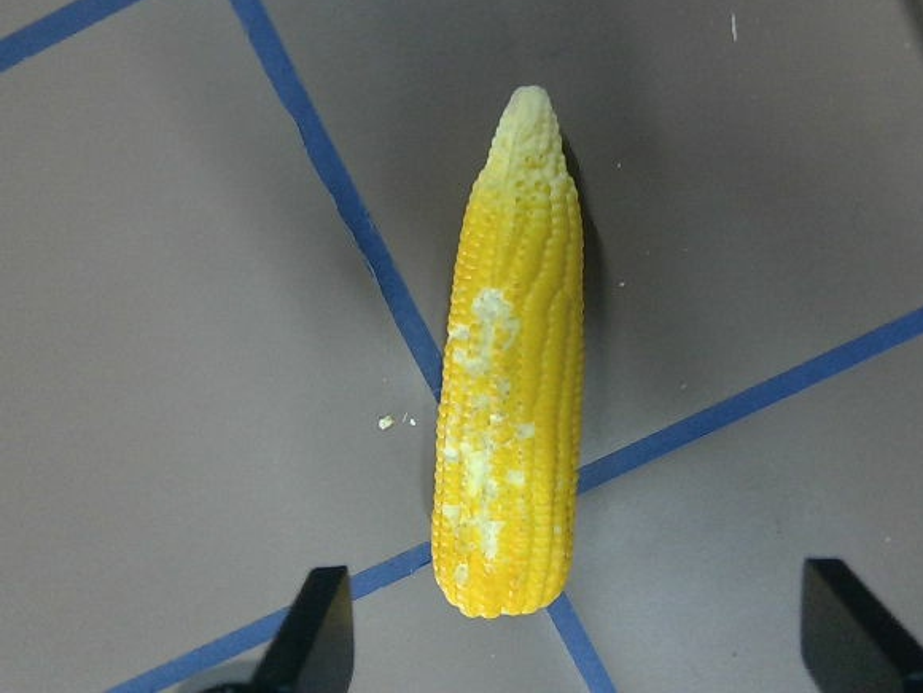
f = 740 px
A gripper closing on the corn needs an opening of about 4.6cm.
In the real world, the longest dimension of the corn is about 18.1cm.
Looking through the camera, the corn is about 24.3cm away.
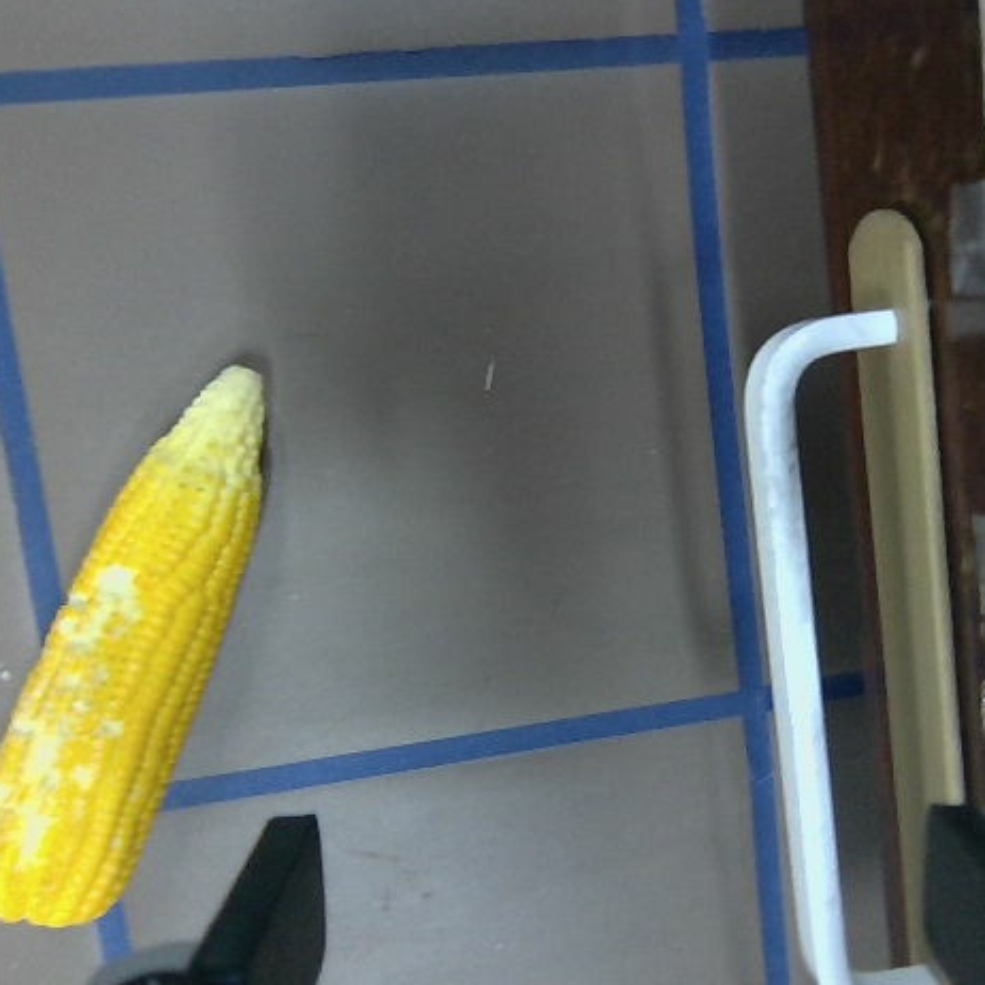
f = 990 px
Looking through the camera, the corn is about 29.2cm away.
